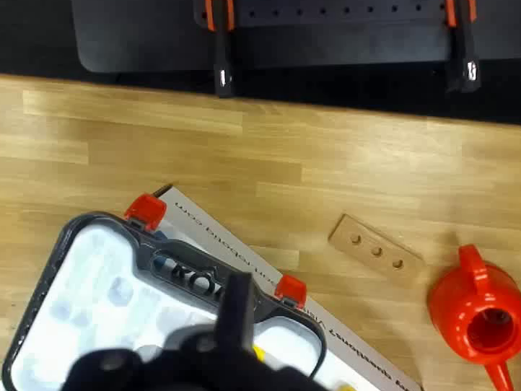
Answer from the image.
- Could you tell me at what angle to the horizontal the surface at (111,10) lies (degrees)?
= 1
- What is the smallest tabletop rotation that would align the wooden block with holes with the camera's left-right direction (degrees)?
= 30
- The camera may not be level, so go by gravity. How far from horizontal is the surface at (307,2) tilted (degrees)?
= 4
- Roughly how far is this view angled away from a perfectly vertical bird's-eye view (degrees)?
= 13
